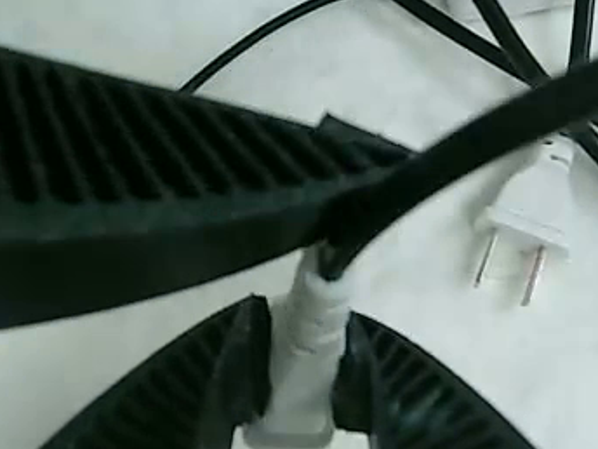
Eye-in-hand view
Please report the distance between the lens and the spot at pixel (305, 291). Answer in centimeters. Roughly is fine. 11 cm.
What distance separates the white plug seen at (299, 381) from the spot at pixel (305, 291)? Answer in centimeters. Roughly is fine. 2 cm.
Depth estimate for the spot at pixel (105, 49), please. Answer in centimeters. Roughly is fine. 24 cm.
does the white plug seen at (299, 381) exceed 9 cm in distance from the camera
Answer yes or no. Yes.
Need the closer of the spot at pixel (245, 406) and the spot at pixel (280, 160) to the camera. The spot at pixel (280, 160).
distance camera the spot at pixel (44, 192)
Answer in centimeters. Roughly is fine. 8 cm.
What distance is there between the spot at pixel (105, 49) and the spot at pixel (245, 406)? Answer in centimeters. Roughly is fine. 15 cm.
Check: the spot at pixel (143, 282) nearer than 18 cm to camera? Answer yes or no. Yes.
